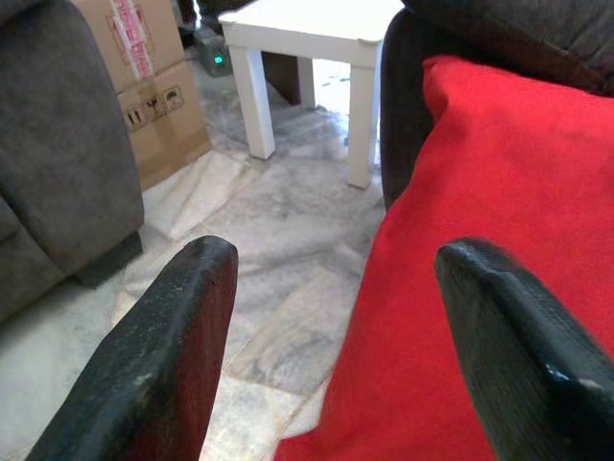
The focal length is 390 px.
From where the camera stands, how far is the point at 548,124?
0.289 m

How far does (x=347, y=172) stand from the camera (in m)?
0.956

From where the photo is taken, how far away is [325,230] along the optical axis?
0.839 metres

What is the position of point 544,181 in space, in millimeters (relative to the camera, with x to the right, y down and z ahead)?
(175, -36, 285)

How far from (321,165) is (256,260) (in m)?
0.323

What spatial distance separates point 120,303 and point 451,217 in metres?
0.659

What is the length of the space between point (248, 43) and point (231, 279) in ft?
2.620

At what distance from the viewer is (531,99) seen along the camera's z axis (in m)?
0.304

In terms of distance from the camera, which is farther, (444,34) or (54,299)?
(54,299)

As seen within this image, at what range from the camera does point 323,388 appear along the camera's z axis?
0.609 m

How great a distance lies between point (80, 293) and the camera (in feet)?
2.512

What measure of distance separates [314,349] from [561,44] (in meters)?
0.532

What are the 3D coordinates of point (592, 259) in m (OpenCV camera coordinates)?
(0.199, 0.020, 0.269)

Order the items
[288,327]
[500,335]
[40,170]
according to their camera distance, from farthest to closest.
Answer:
[288,327] → [40,170] → [500,335]

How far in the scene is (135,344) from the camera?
0.196ft

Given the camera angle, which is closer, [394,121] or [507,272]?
[507,272]

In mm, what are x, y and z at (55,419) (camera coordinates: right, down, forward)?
(-35, 26, 54)

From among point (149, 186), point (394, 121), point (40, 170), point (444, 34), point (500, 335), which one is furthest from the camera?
point (149, 186)

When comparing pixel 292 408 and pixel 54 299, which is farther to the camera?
pixel 54 299

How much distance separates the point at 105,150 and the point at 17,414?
43.9 centimetres

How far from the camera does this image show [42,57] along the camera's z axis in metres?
0.512

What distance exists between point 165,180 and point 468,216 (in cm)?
82.8

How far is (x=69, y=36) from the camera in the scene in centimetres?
52.6
